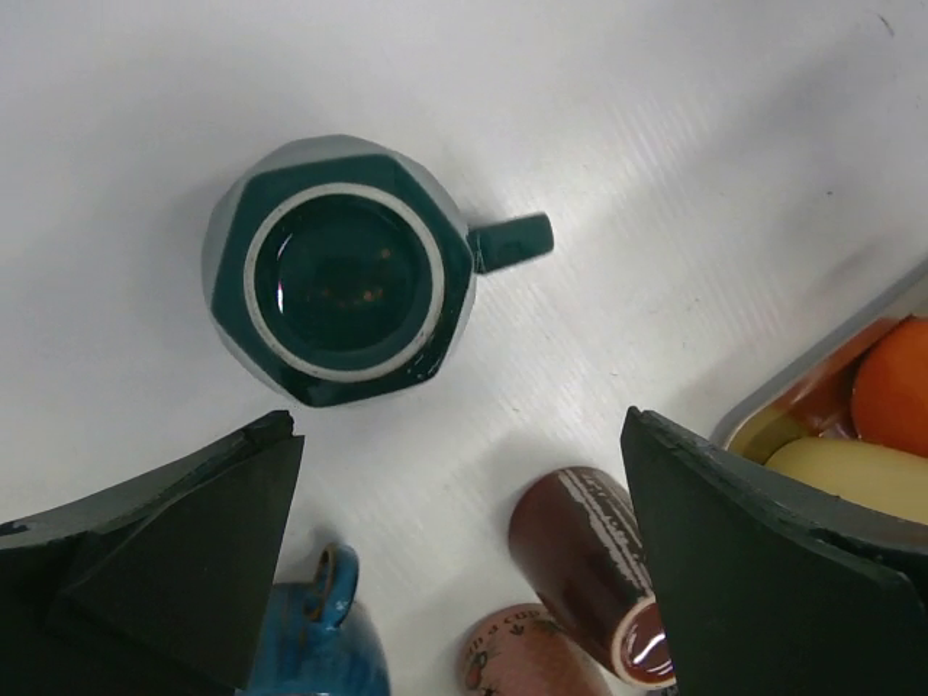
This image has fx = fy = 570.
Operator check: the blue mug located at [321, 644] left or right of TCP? Confirmed: left.
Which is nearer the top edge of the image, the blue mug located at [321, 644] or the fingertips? The fingertips are nearer the top of the image than the blue mug located at [321, 644].
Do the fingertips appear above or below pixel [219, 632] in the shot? In the shot, the fingertips are above pixel [219, 632].
